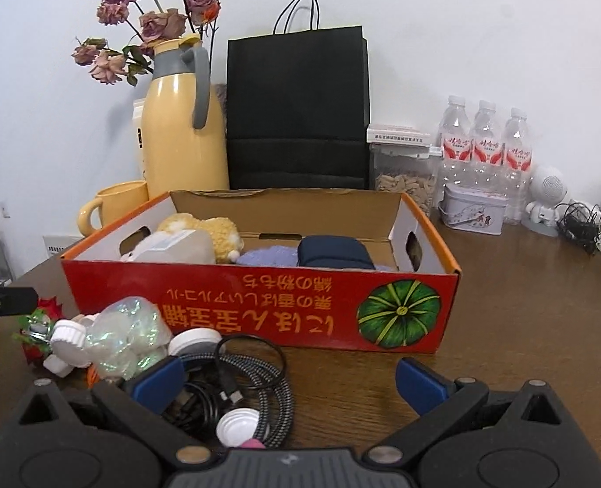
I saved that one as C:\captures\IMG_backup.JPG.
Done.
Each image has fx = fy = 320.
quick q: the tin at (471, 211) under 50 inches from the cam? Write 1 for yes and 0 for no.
1
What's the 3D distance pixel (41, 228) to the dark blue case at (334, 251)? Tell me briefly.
Around 51.7 inches.
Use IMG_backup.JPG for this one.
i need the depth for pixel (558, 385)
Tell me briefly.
Pixel (558, 385) sits about 7.0 inches away.
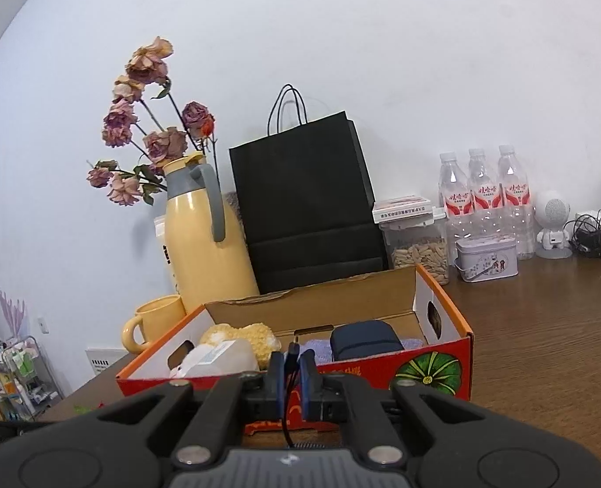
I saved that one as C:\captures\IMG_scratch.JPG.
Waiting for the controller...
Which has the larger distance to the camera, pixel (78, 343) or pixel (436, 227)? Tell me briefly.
It would be pixel (78, 343).
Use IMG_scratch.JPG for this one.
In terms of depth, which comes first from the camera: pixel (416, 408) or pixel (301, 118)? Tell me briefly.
Pixel (416, 408), by the look of it.
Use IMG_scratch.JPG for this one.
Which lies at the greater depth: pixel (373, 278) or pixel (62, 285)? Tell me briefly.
Pixel (62, 285) is the farther one.
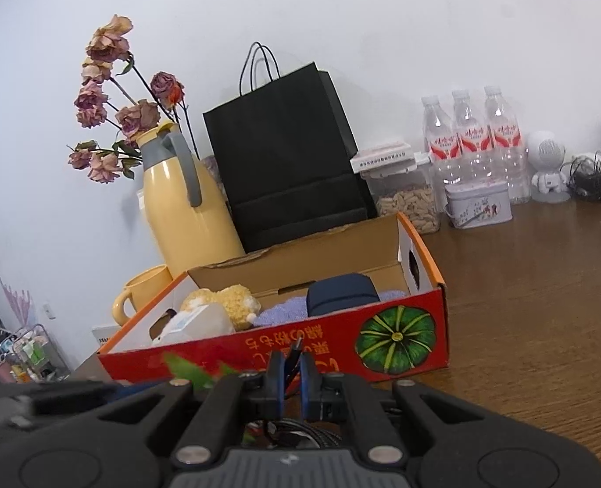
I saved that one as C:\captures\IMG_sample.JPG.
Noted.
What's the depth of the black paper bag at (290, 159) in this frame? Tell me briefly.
It's 22.2 inches away.
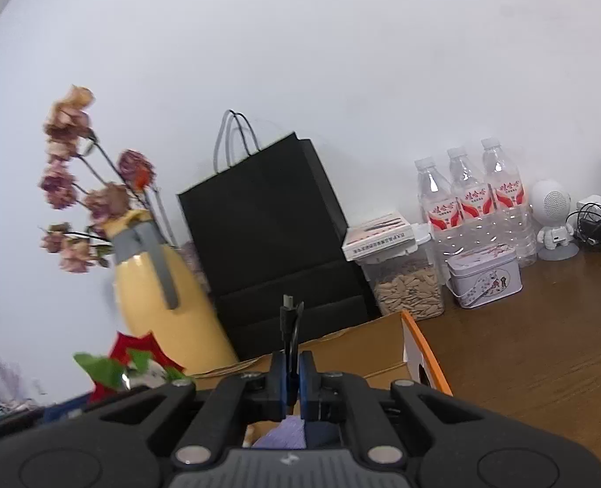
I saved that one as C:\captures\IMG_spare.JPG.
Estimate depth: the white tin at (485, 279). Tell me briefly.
The camera is 16.0 inches from the white tin at (485, 279).
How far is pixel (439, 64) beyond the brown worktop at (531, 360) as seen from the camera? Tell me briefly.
Roughly 8.9 inches farther from the camera.
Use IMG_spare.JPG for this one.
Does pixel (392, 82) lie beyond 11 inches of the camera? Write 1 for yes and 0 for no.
1
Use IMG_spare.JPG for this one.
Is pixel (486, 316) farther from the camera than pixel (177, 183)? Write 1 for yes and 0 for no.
0
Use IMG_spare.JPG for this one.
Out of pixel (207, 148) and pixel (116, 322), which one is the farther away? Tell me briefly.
Pixel (116, 322) is deeper.
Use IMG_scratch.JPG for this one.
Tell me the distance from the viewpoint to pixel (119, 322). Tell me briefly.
Estimated at 39.1 inches.
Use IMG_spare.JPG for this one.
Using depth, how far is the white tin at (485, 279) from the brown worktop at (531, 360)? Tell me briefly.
Around 6.6 inches.
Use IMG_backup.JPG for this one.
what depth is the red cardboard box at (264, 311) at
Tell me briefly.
The depth is 8.9 inches.
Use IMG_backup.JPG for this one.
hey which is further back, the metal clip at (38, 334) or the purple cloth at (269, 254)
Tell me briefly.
The purple cloth is further away.
